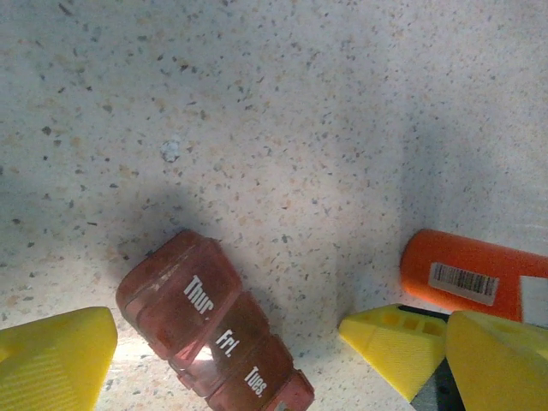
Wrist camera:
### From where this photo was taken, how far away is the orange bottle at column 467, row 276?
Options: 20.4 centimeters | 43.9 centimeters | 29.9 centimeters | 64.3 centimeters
20.4 centimeters

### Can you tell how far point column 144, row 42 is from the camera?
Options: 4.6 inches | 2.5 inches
4.6 inches

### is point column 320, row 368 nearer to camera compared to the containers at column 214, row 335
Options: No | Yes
No

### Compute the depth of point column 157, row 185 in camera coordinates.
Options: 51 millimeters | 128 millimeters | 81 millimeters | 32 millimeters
128 millimeters

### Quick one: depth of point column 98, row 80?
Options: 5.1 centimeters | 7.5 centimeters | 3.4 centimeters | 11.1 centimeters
11.1 centimeters

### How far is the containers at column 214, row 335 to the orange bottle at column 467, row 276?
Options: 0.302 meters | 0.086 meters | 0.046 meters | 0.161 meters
0.161 meters

